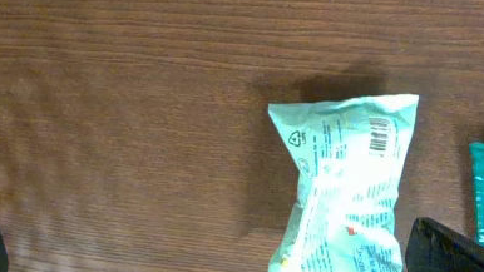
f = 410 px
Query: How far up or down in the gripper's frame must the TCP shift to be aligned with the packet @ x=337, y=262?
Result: down by 107 mm
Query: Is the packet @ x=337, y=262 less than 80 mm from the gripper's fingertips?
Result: no
